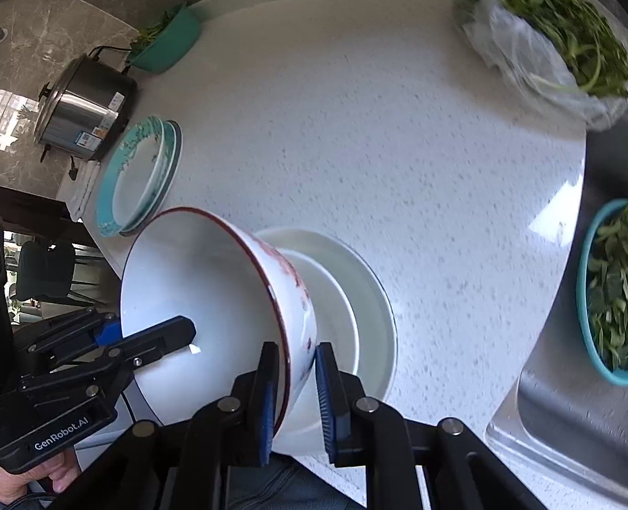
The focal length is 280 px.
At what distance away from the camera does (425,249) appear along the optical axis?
0.202m

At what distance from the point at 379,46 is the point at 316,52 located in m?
0.079

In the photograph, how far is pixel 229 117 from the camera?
32.6 centimetres

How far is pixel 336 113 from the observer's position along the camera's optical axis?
25.7 cm

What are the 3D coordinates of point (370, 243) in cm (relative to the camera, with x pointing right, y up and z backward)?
(4.5, 1.0, -22.1)

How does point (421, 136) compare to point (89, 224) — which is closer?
point (421, 136)

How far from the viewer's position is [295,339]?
0.315ft

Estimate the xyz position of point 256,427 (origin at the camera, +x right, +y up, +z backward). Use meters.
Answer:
(-0.015, -0.047, -0.065)

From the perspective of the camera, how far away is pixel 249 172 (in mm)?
290

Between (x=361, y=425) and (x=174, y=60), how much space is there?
27.01 inches

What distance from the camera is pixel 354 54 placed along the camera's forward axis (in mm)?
263

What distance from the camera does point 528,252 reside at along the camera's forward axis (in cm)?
16.6

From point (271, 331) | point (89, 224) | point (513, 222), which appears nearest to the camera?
point (271, 331)

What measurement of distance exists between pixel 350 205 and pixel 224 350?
6.02 inches

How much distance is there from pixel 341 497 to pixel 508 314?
0.737ft

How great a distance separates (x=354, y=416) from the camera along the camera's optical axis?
7.2cm

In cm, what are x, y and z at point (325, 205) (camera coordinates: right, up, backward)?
(1.1, 4.3, -24.4)

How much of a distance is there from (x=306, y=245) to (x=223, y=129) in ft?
0.796

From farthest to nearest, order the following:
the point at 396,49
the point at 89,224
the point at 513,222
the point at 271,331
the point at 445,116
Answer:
the point at 89,224
the point at 396,49
the point at 445,116
the point at 513,222
the point at 271,331

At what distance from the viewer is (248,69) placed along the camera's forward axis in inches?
13.15

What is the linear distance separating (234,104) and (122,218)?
0.806 ft

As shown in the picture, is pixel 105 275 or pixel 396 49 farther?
pixel 105 275

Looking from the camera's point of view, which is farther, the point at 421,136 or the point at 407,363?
the point at 421,136
